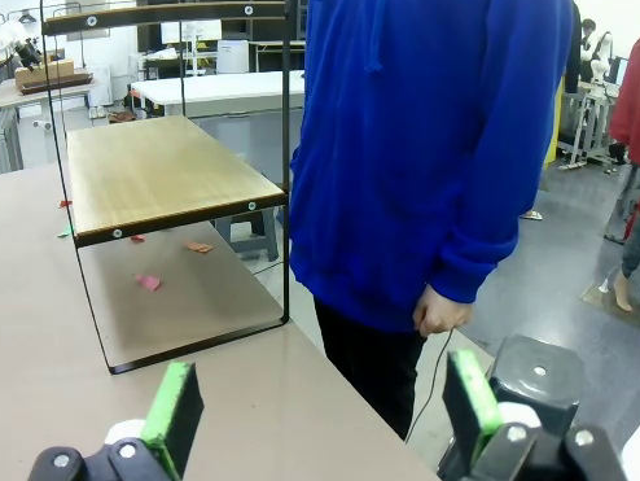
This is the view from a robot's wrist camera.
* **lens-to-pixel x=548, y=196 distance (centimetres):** 320
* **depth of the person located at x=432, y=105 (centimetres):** 53
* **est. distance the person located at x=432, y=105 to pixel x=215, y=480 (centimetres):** 46
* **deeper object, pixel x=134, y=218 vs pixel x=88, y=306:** pixel x=88, y=306
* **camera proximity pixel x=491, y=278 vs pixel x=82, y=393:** pixel x=82, y=393
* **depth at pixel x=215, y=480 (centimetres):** 34
